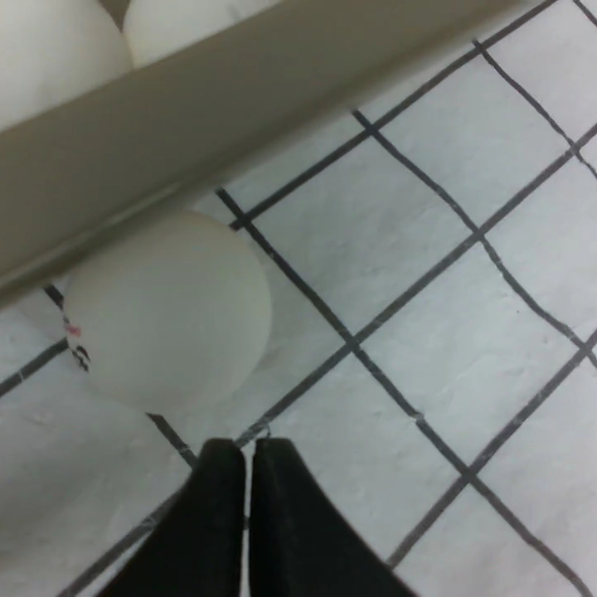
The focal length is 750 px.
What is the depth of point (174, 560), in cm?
8.1
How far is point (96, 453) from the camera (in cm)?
15.4
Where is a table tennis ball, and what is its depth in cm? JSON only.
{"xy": [144, 322], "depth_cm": 14.6}
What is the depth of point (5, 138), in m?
0.072
